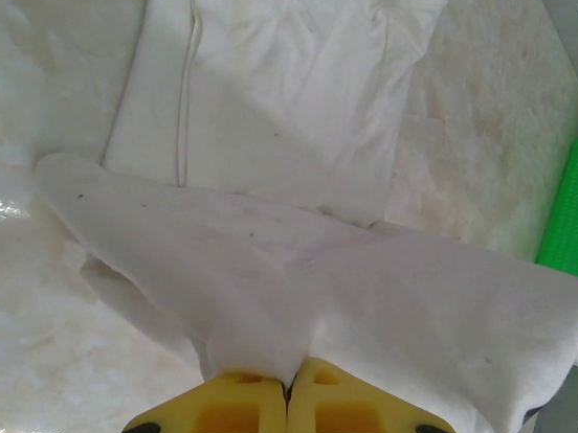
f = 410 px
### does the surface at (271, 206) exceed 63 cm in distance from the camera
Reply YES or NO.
NO

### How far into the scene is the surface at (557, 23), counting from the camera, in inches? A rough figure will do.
About 22 in.

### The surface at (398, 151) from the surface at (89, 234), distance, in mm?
Best guess: 279 mm.

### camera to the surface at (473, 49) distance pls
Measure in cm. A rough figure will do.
That's 45 cm.

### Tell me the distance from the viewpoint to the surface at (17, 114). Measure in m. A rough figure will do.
Depth: 0.20 m.

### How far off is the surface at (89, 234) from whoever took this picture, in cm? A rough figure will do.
The depth is 19 cm.

